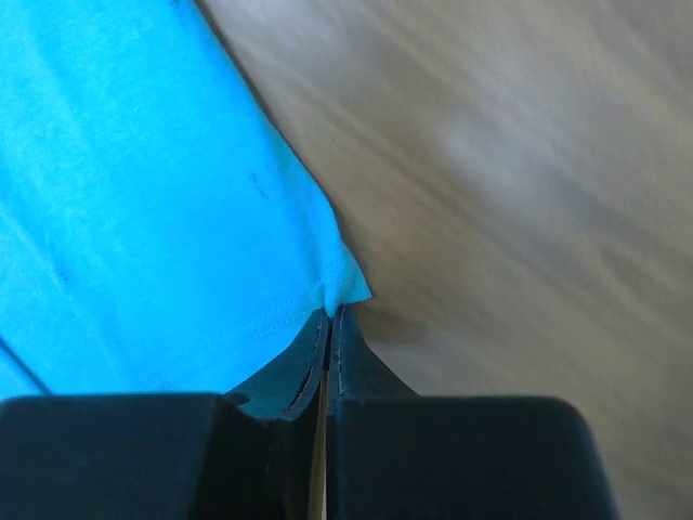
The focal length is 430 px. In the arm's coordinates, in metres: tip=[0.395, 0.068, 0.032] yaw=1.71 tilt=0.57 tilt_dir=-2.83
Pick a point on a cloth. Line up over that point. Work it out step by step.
Cloth: pixel (171, 248)
Where the gripper would land: (334, 316)
Gap right in the picture ≈ -0.054 m
Gap up in the picture ≈ 0.025 m
Picture right, in the arm's axes = (cos(yaw), sin(yaw)) = (cos(1.71), sin(1.71)) = (-0.139, 0.990)
Picture up, in the arm's axes = (-sin(yaw), cos(yaw)) = (-0.990, -0.139)
Move = gap right × picture right + gap up × picture up = -0.054 × (-0.139, 0.990) + 0.025 × (-0.990, -0.139) = (-0.017, -0.057) m
New position = tip + move = (0.395, 0.068) + (-0.017, -0.057) = (0.378, 0.011) m
Distance to move = √((-0.017)² + (-0.057)²) = 0.059 m
Lined up before moving (within 0.02 m)? 0.059 ≥ 0.02, so no
